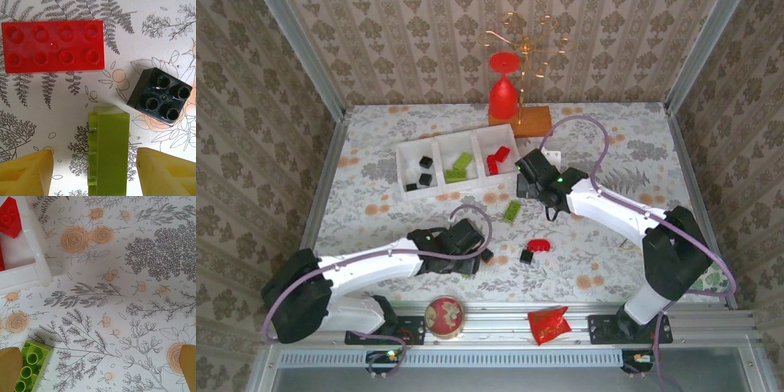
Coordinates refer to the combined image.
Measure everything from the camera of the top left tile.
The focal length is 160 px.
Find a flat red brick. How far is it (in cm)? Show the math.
Location: (52, 47)
Edge pixels: (3, 48), (103, 44)
Size in the image = √((103 - 3)² + (48 - 44)²) = 100 px
Actual size ≈ 6.2 cm
Depth = focal length × actual size / size in the image = 160 × 6.2 / 100 = 9.9 cm
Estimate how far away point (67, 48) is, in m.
0.100
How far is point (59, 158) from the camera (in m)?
0.126
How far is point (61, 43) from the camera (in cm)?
9.9
